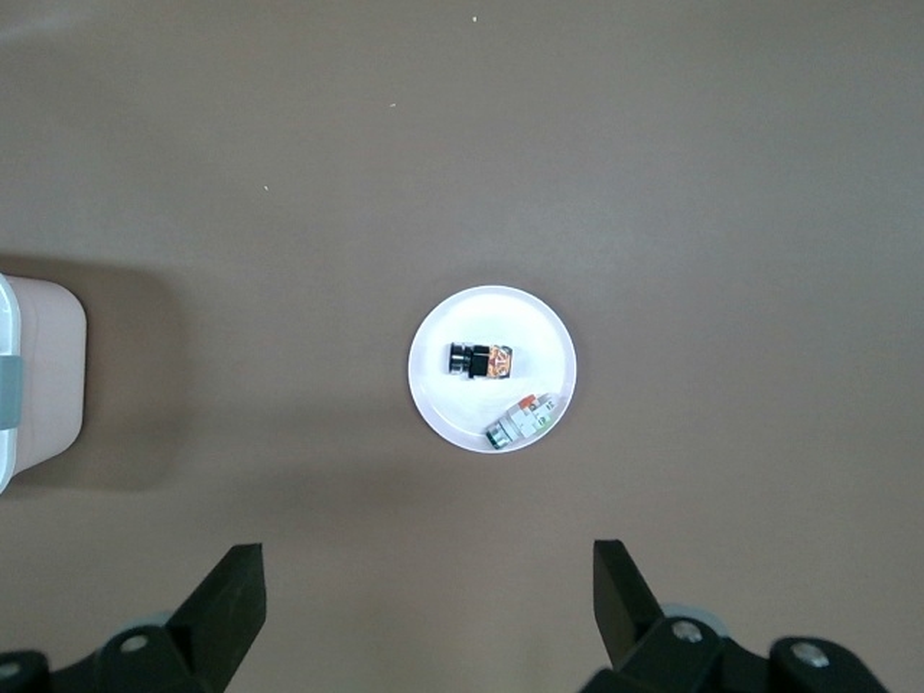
### How wide is the white plate, so I know how far to open the claw (inches)? Just the number.
7.4

### How far is the white plate at (448, 403) from the switch at (480, 361) (inches)? Just the number.
2.6

